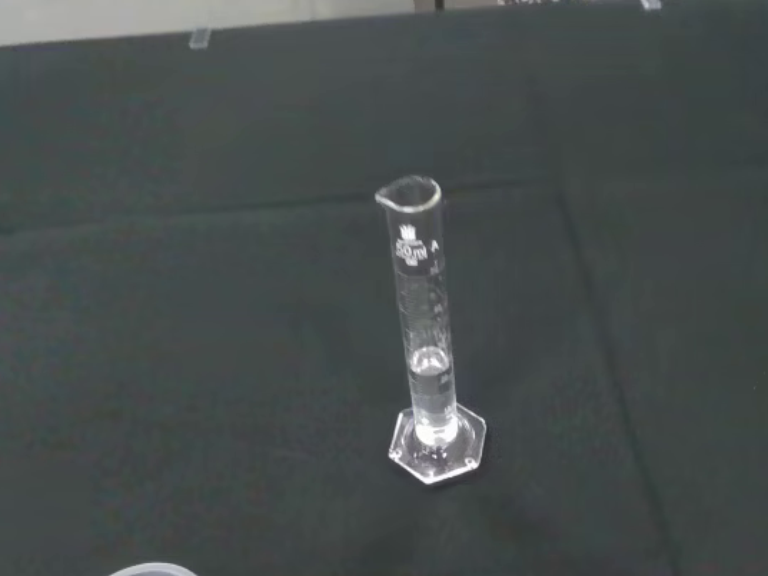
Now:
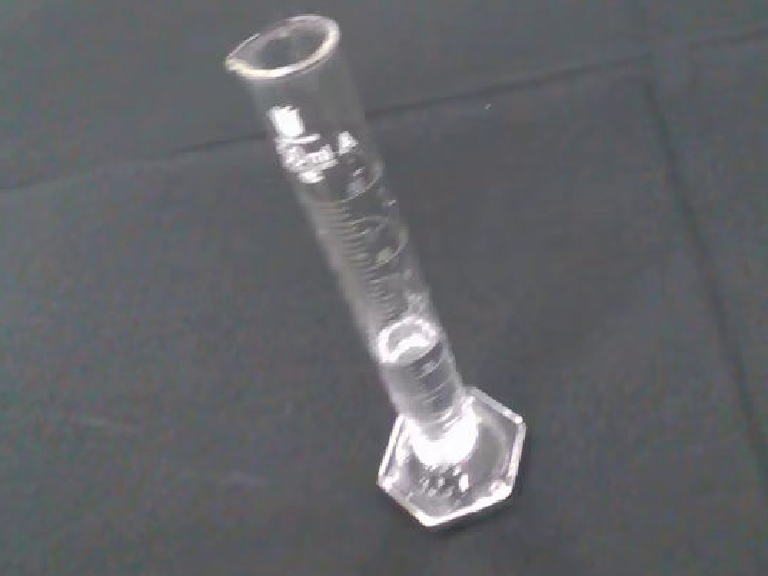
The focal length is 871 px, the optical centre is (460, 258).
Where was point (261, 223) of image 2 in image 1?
[278, 274]
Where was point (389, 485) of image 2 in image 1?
[397, 458]
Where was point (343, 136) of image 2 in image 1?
[433, 243]
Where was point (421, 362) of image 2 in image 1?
[441, 374]
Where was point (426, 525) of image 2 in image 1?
[424, 484]
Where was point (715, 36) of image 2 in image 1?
[607, 167]
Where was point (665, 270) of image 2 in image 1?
[575, 328]
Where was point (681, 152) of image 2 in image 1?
[584, 248]
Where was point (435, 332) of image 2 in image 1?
[448, 358]
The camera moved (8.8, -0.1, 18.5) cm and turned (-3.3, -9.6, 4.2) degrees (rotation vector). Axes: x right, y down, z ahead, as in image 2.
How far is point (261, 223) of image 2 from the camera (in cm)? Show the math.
Same point in image 1: (278, 274)
Lens distortion: small
Without the rotation = (278, 274) rotated by (3.3, 9.6, -4.2) degrees = (426, 232)
Disparity in x = 426 - 261 = 165 px
Pixels from centre = 426 - 460 = -34 px
Depth = (focal length * move right - pixels from centre * move ahead) / disparity = (871 * 8.8 - (-34) * 18.5) / 165 = (7664.8 - (-629)) / 165 = 8293.8 / 165 = 50.3 cm
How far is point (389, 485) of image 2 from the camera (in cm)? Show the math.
Same point in image 1: (397, 458)
Lens distortion: small
Without the rotation = (397, 458) rotated by (3.3, 9.6, -4.2) degrees = (556, 405)
Disparity in x = 556 - 389 = 167 px
Pixels from centre = 556 - 460 = 96 px
Depth = (focal length * move right - pixels from centre * move ahead) / disparity = (871 * 8.8 - 96 * 18.5) / 167 = (7664.8 - 1776) / 167 = 5888.8 / 167 = 35.3 cm
